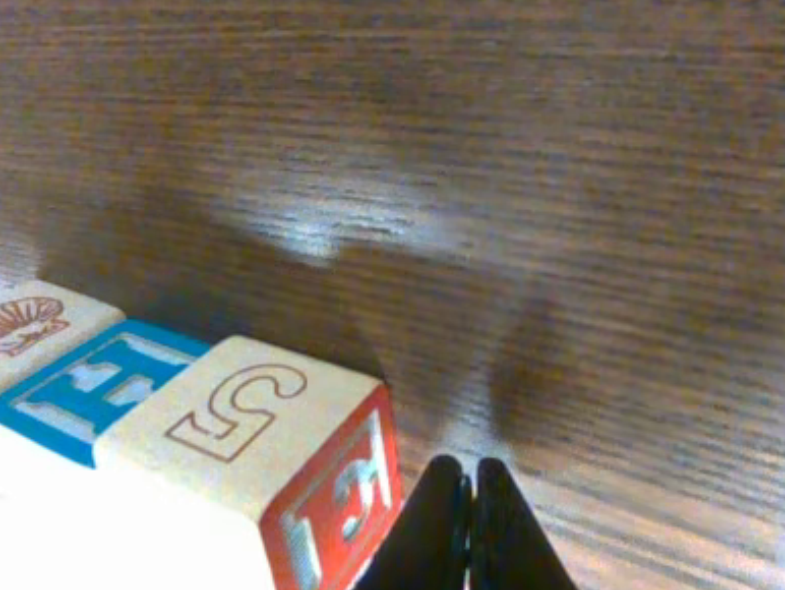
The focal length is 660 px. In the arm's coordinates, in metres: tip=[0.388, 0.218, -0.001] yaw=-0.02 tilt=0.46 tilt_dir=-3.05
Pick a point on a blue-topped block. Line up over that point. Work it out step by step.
Blue-topped block: pixel (78, 393)
Where the gripper would land: (483, 458)
Offset right in the picture: about -0.063 m
Offset up in the picture: about 0.004 m
Picture right, in the arm's axes = (cos(yaw), sin(yaw)) = (cos(-0.02), sin(-0.02)) = (1.000, -0.020)
Picture up, in the arm's axes = (-sin(yaw), cos(yaw)) = (0.020, 1.000)
Move = offset right * picture right + offset up * picture up = -0.063 * (1.000, -0.020) + 0.004 * (0.020, 1.000) = (-0.063, 0.005) m
Goal = tip + move = (0.388, 0.218) + (-0.063, 0.005) = (0.325, 0.223) m
Distance to move = sqrt((-0.063)^2 + 0.005^2) = 0.063 m
Lined up before the move (within 0.02 m)? 0.063 >= 0.02, so no
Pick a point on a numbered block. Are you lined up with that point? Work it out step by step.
Numbered block: pixel (255, 444)
Where the gripper would land: (483, 458)
Offset right in the picture: about -0.025 m
Offset up in the picture: about 0.009 m
Picture right, in the arm's axes = (cos(yaw), sin(yaw)) = (cos(-0.02), sin(-0.02)) = (1.000, -0.020)
Picture up, in the arm's axes = (-sin(yaw), cos(yaw)) = (0.020, 1.000)
Move = offset right * picture right + offset up * picture up = -0.025 * (1.000, -0.020) + 0.009 * (0.020, 1.000) = (-0.025, 0.009) m
Goal = tip + move = (0.388, 0.218) + (-0.025, 0.009) = (0.363, 0.227) m
Distance to move = sqrt((-0.025)^2 + 0.009^2) = 0.027 m
Lined up (within 0.02 m)? 0.027 >= 0.02, so no
